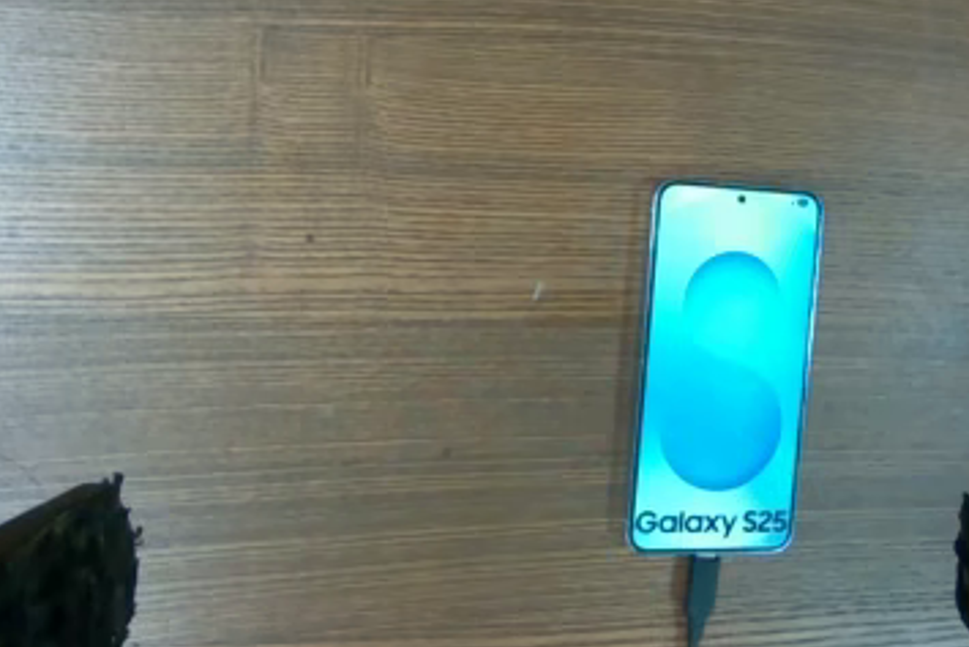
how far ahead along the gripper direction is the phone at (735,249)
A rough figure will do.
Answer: 9 in
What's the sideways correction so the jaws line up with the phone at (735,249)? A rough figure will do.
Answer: 3 in right
